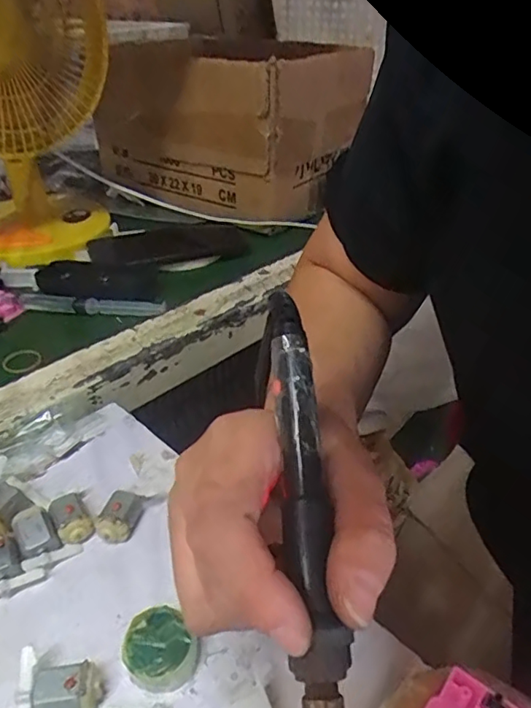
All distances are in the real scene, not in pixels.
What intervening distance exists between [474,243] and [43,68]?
0.46 meters

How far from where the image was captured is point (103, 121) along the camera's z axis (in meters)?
0.73

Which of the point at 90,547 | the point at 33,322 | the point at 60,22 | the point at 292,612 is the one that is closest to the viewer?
the point at 292,612

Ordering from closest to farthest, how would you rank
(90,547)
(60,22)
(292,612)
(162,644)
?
(292,612) → (162,644) → (90,547) → (60,22)

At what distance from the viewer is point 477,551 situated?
37.2 cm

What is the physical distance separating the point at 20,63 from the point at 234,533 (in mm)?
571

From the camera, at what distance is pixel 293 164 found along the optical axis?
64.5cm

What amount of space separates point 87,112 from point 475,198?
0.44 meters

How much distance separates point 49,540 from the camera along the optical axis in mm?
303

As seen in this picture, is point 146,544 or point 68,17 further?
point 68,17

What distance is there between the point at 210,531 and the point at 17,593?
0.18 metres

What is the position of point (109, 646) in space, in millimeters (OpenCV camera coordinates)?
(-75, 141, 269)

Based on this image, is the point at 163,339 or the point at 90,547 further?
the point at 163,339

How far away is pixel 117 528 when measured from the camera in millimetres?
310

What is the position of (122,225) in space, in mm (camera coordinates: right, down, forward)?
(-171, -153, 664)

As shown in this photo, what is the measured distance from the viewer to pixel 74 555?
31.1 cm

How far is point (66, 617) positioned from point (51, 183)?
1.973 feet

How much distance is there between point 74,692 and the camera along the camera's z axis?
0.782ft

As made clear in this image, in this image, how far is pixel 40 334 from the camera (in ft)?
1.63

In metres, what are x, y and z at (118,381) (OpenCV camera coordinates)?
(-0.114, 0.021, 0.433)

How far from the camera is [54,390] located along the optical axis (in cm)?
40.7

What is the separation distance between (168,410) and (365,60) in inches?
20.81

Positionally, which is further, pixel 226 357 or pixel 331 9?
pixel 331 9
